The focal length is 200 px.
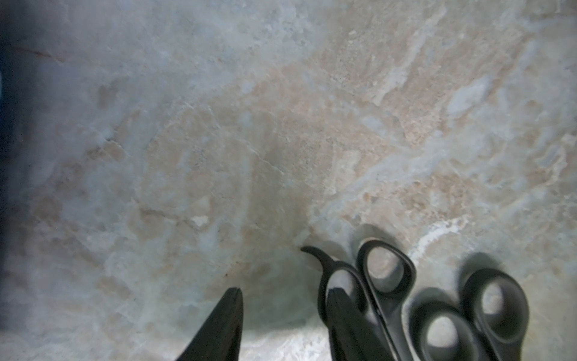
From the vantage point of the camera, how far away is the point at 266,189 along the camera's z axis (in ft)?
0.36

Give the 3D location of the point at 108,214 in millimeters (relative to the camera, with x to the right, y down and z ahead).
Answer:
(-90, 15, 103)

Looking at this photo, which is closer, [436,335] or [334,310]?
[334,310]

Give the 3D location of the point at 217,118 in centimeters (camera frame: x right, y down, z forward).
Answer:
(-3.7, -3.4, 11.3)

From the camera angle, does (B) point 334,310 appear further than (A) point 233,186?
No

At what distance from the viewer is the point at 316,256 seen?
0.11 m

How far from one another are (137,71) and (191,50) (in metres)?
0.03

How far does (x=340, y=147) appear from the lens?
116 mm

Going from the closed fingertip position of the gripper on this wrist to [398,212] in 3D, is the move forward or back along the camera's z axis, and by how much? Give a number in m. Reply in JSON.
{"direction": "forward", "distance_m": 0.020}

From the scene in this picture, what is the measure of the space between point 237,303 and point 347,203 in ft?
0.24

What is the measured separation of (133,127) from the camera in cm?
10.9

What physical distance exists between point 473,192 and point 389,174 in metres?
0.05

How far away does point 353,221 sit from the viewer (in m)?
0.11

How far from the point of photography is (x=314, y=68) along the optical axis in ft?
0.39

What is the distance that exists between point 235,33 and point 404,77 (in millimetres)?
104

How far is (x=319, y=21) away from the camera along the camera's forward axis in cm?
12.3

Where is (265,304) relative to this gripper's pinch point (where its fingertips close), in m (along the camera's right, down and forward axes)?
(-0.010, 0.008, 0.010)

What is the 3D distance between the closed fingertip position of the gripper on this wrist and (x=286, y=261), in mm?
17

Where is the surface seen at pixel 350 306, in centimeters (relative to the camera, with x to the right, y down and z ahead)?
(2.6, 4.5, 8.0)

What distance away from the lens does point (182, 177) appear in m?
0.11

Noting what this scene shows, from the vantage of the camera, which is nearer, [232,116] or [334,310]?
[334,310]

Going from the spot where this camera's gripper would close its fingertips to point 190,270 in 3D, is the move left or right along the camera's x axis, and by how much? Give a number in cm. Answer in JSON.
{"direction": "left", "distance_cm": 4.8}

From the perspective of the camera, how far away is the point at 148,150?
10.8cm

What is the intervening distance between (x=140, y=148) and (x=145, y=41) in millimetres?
58
